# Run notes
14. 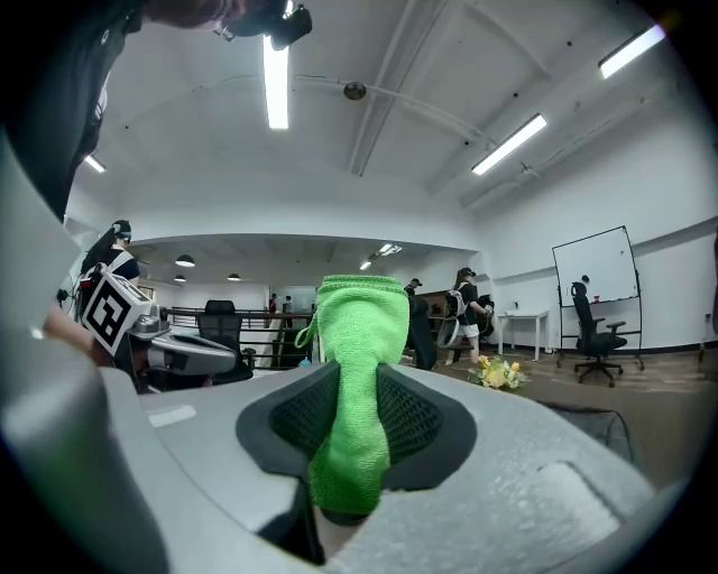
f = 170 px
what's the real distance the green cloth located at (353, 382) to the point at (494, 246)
Around 4.09m
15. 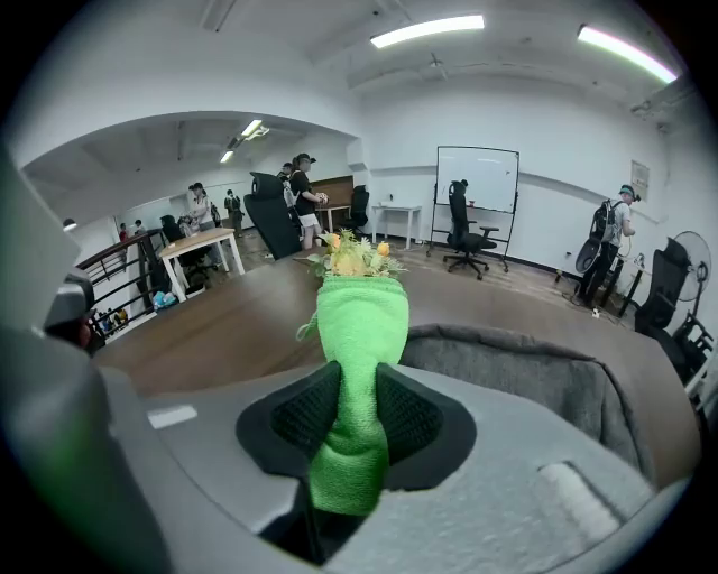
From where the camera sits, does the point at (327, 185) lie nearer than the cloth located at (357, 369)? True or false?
False
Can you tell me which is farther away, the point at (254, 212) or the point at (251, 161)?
The point at (251, 161)
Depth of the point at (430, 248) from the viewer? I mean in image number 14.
Around 3.00m
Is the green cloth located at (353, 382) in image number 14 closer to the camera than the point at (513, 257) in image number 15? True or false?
True
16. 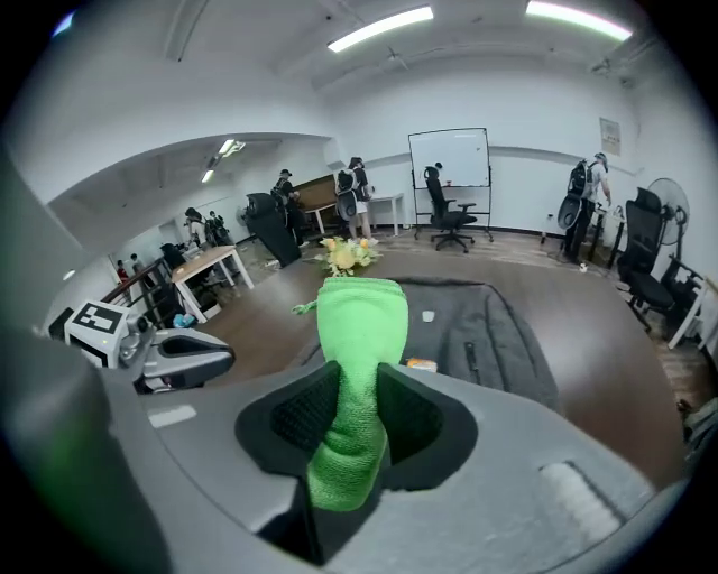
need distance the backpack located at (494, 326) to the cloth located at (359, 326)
Around 0.22m
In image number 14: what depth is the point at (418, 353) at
Around 1.18m
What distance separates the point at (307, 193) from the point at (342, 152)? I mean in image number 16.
Around 1.55m
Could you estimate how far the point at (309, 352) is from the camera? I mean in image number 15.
Around 0.22m
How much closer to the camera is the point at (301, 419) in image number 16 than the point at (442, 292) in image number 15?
0.26m
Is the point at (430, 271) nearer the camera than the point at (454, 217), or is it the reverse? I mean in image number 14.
The point at (454, 217)
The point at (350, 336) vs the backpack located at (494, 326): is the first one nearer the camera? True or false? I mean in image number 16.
True
